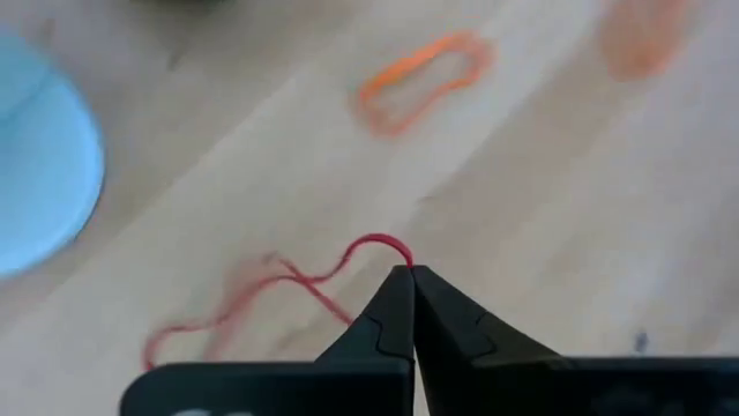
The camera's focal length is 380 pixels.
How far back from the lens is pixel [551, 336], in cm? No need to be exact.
About 22 centimetres
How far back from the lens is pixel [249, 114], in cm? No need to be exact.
About 18 centimetres
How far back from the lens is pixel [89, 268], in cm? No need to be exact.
About 16 centimetres
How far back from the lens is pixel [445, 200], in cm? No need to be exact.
About 20 centimetres
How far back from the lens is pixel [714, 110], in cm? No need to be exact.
About 24 centimetres
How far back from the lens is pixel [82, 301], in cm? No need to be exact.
About 16 centimetres
